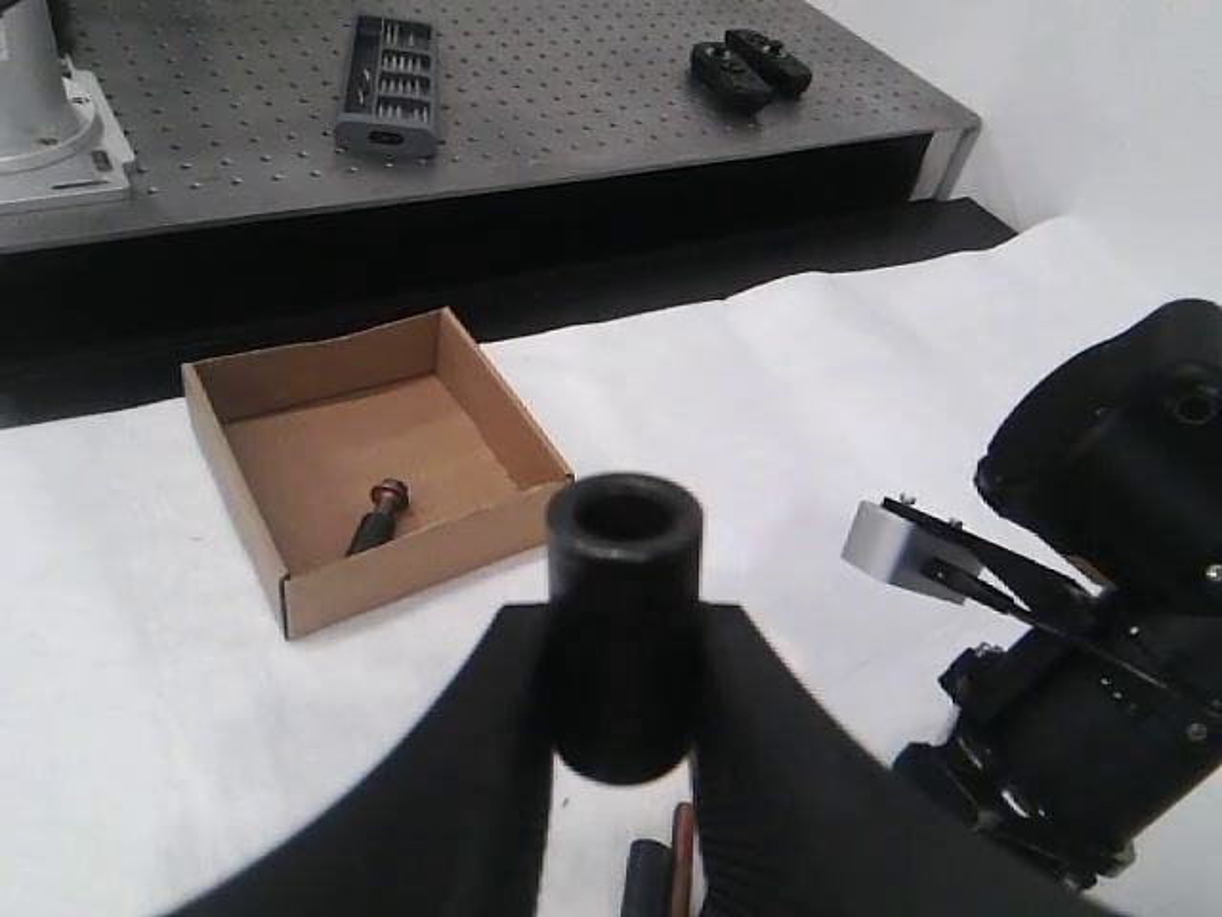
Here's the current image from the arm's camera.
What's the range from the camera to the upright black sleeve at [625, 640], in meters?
Looks like 0.104 meters.
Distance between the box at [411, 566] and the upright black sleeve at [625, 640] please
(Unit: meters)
~0.360 meters
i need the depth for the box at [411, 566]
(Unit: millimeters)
It's 448 millimeters away.
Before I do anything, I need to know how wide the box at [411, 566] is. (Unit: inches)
Maybe 6.0 inches.
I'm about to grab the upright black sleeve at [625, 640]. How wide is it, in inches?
Around 0.7 inches, I'd say.
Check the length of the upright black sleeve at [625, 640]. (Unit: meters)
Roughly 0.037 meters at its longest.
